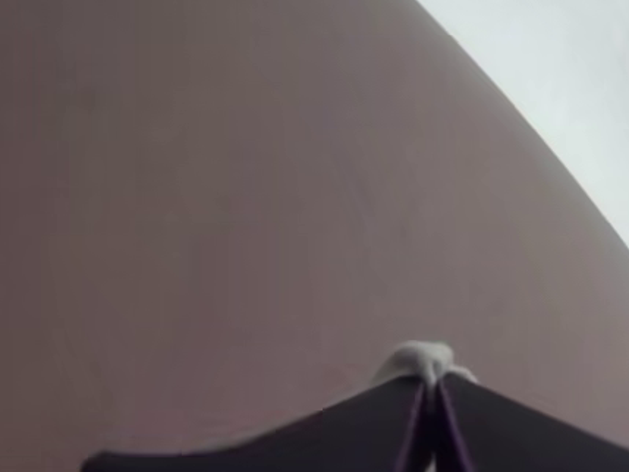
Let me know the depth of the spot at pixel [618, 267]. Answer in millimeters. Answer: 410
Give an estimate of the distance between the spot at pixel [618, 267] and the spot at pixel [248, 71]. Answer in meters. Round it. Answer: 0.38
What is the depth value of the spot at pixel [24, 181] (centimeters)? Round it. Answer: 18
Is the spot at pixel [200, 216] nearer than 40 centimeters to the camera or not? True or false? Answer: true
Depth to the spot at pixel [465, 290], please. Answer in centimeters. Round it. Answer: 30
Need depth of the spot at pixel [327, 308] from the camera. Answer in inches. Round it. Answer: 10
